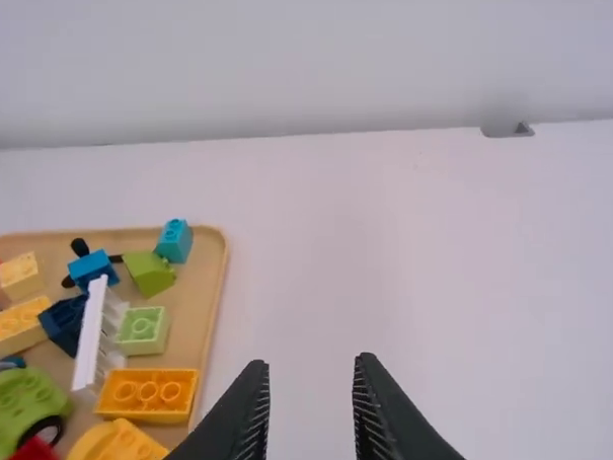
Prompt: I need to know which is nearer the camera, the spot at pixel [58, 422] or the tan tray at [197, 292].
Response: the spot at pixel [58, 422]

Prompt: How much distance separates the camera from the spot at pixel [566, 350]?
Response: 297 millimeters

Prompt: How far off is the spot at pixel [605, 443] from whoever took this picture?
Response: 249 millimeters

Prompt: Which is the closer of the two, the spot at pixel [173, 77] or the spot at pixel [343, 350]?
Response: the spot at pixel [343, 350]

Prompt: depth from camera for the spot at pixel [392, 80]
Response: 522 millimeters

